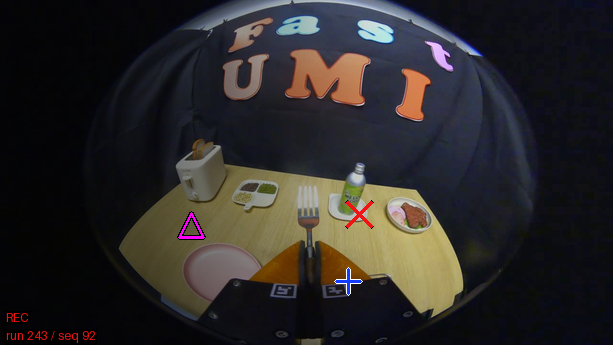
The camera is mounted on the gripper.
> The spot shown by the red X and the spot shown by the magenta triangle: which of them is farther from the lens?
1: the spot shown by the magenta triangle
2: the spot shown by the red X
2
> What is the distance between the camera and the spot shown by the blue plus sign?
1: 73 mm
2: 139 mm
1
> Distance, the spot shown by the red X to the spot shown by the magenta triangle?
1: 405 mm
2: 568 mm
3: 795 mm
2
